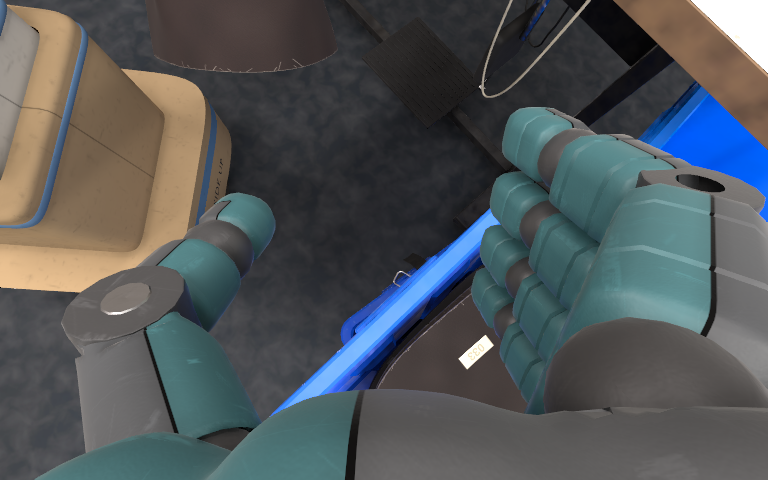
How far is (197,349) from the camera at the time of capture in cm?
9.4

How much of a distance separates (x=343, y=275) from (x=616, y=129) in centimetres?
96.4

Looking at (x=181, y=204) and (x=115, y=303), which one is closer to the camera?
(x=115, y=303)

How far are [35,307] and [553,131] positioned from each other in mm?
1215

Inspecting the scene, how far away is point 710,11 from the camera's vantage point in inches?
10.52

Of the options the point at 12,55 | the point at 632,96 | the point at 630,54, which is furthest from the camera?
the point at 632,96

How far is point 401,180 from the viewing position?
3.367ft

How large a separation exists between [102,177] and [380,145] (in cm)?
66.1

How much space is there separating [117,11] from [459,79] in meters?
1.024

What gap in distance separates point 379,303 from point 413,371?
283 millimetres

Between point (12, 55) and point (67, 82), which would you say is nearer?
point (12, 55)

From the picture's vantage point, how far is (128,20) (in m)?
1.045

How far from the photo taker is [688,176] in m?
0.093

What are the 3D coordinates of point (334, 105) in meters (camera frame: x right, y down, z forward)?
(-0.146, -0.398, 1.052)

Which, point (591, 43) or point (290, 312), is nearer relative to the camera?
point (290, 312)

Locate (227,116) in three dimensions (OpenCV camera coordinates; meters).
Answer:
(-0.448, -0.353, 1.017)

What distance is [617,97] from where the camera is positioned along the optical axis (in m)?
0.588

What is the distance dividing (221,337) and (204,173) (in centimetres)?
41.2

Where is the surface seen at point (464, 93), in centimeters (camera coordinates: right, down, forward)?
(22.8, -41.4, 100.5)

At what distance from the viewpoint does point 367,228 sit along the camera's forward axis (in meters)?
0.992

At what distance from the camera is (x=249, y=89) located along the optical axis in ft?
3.406

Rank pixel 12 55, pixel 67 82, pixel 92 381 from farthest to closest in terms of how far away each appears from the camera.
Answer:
pixel 67 82 → pixel 12 55 → pixel 92 381

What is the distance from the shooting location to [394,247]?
3.243 ft
